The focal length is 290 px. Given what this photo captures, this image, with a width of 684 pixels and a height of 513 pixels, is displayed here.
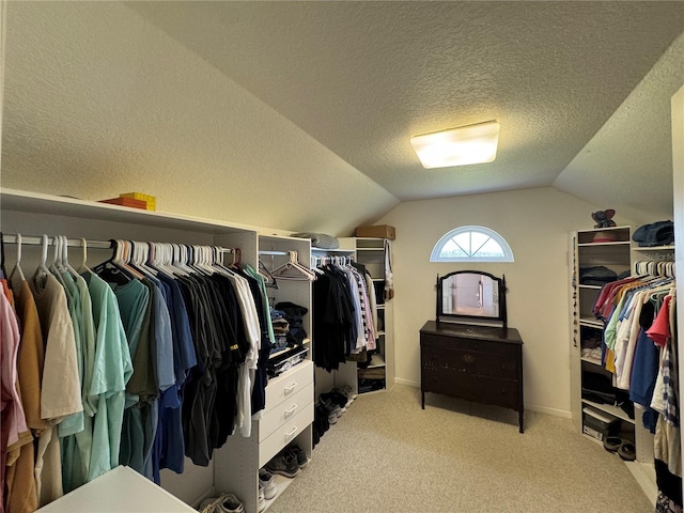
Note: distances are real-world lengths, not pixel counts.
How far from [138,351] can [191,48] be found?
1.14 meters

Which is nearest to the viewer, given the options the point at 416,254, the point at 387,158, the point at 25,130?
the point at 25,130

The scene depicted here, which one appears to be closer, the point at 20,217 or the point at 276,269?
the point at 20,217

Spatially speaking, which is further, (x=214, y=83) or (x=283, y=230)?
(x=283, y=230)

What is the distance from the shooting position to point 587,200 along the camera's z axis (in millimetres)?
2750

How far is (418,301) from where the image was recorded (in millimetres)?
3521

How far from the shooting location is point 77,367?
2.98ft

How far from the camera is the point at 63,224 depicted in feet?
4.22

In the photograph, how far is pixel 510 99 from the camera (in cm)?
140

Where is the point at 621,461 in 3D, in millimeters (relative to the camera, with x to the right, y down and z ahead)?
(2111, 1546, 2209)

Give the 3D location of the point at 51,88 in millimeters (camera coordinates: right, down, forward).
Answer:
(-991, -575, 999)

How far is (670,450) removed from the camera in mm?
1434

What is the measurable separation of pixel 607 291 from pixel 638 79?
1610 millimetres

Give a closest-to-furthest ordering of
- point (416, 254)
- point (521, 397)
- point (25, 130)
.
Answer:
point (25, 130) < point (521, 397) < point (416, 254)

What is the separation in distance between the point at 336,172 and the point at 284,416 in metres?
1.76

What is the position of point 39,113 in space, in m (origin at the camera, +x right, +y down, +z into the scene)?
(-1.07, -0.51, 1.04)

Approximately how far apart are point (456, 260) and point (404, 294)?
735 mm

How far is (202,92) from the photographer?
1237mm

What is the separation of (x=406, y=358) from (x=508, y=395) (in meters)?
1.19

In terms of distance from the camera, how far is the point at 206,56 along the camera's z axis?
1.09 m

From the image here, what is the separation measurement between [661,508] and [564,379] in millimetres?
1344

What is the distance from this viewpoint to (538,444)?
95.7 inches

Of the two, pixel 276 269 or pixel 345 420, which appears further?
pixel 345 420
